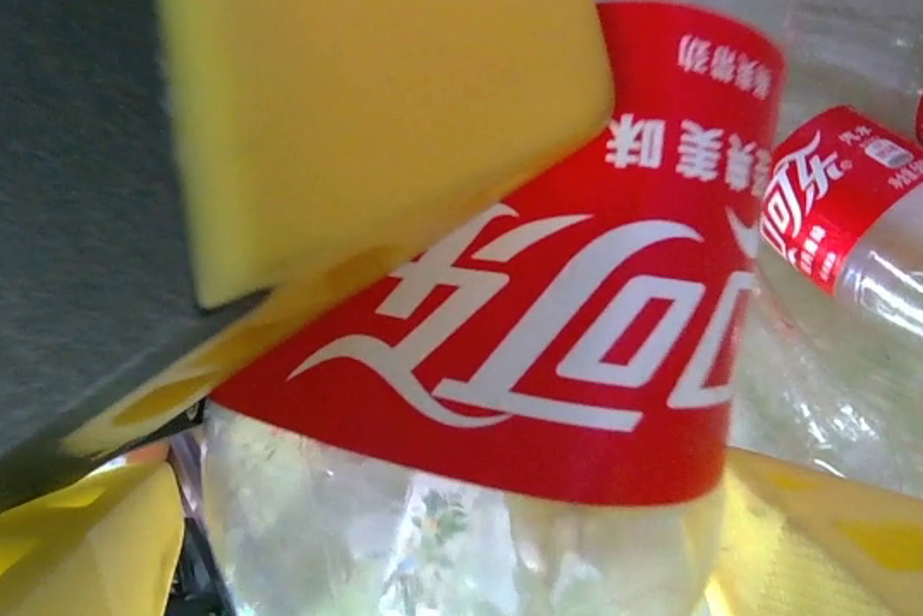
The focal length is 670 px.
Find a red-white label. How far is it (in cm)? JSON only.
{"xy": [844, 167], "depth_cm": 23.4}
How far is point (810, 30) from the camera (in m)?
0.275
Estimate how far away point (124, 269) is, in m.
0.050
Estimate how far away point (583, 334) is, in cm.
6.3
